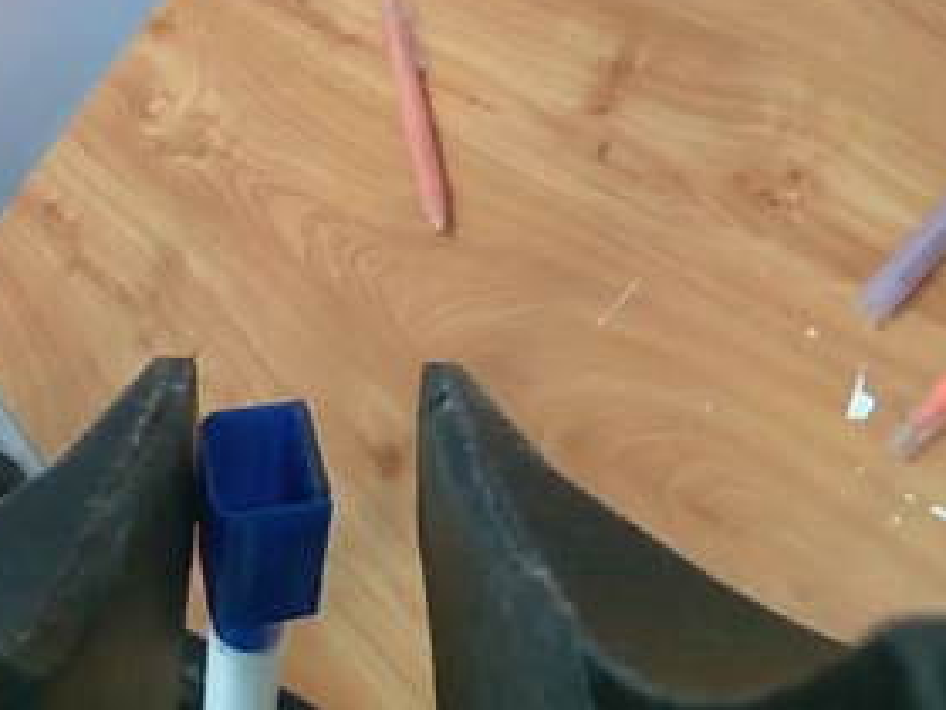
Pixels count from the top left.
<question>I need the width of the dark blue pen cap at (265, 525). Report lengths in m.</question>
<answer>About 0.012m.</answer>
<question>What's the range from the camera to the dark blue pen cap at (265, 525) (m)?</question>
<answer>About 0.129m from the camera.</answer>
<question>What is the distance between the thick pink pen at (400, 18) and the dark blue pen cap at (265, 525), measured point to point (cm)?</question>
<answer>49.5cm or so.</answer>
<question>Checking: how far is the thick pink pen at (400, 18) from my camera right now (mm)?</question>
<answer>Approximately 607mm.</answer>
